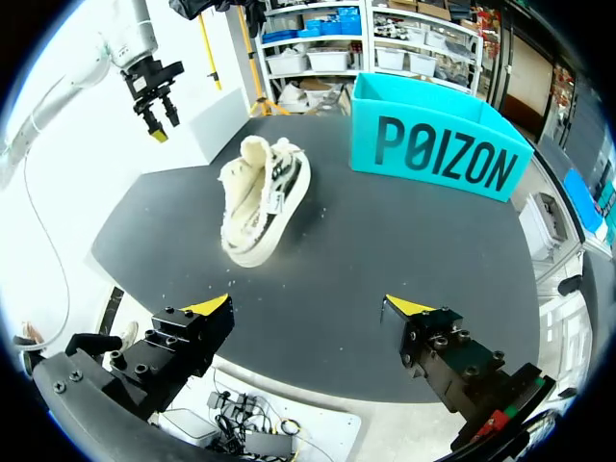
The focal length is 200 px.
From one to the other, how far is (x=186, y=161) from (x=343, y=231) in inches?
19.12

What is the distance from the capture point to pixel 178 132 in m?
0.407

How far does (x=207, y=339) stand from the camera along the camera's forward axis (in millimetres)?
74

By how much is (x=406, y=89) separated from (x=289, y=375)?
675 millimetres

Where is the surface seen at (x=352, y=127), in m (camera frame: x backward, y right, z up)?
(-0.323, 0.080, 0.178)

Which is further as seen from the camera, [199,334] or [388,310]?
[388,310]

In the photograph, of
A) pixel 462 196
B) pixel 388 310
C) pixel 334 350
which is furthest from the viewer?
pixel 462 196

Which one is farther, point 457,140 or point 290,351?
point 457,140

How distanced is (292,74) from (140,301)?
238.2 cm

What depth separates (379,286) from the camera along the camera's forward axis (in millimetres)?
255

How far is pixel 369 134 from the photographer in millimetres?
322

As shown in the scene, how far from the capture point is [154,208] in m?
0.421

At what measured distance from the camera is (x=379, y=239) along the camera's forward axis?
11.72 inches

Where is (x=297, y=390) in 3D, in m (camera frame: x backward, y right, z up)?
(-0.186, -0.012, -0.194)

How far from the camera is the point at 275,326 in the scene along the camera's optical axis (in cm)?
23.8

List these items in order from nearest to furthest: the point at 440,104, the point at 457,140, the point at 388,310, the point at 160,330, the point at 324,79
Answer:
the point at 160,330, the point at 388,310, the point at 457,140, the point at 440,104, the point at 324,79

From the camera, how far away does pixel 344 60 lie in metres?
1.496

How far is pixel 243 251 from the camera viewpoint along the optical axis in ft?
0.868

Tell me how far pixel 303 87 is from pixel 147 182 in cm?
222.3

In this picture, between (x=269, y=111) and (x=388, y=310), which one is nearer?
(x=388, y=310)

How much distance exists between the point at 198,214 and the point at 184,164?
0.800 ft

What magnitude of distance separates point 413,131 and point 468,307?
29.5cm

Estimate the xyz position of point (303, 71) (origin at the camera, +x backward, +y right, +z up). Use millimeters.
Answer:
(-1739, -43, 1707)
